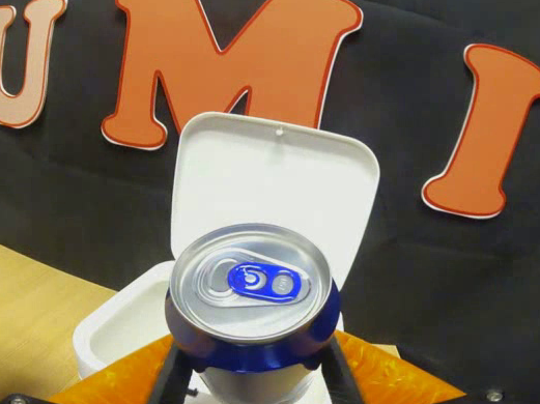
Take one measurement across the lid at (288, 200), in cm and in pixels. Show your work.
True size ≈ 18.2 cm
Opposite edges: (174, 180), (368, 214)
Apparent size = √((368 - 174)² + (214 - 180)²) = 197 px
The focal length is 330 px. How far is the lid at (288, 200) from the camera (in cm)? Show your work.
Depth = focal length · true size / apparent size = 330 · 18.2 / 197 = 30.5 cm
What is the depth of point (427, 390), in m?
0.079
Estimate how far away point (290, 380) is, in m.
0.107
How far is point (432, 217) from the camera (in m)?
0.439
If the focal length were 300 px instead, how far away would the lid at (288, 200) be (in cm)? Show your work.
Depth = focal length · true size / apparent size = 300 · 18.2 / 197 = 27.7 cm
